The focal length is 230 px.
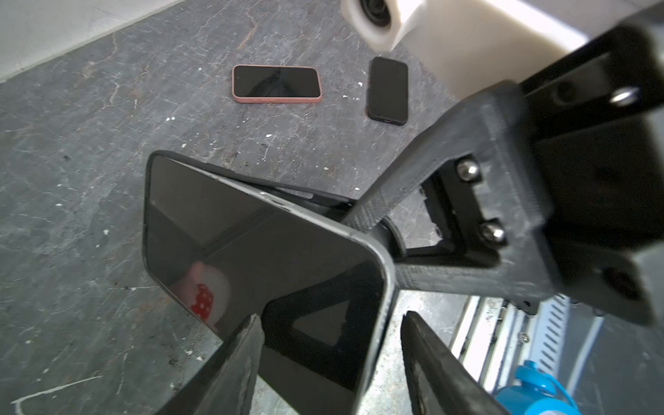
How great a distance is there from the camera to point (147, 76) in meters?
0.383

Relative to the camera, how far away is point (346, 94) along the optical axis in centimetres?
43.2

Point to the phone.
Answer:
(251, 259)

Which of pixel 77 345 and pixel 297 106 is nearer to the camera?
pixel 77 345

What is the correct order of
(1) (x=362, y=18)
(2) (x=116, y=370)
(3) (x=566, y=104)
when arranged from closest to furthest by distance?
(3) (x=566, y=104) < (1) (x=362, y=18) < (2) (x=116, y=370)

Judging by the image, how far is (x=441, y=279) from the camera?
0.278 feet

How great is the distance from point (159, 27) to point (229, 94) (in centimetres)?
20.4

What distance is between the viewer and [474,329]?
0.983 feet

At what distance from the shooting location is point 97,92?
357 millimetres

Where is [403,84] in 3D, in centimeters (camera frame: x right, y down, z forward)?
(14.2, -20.9, 45.4)

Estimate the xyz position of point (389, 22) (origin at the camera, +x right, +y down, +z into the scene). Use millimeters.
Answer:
(24, -69, 97)

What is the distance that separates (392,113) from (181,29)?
422 millimetres

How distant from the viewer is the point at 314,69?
0.433 meters

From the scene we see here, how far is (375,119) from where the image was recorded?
1.361 feet

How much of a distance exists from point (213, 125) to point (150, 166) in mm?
269

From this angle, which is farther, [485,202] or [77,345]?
[77,345]

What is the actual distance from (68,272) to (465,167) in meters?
0.396

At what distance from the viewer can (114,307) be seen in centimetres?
25.4
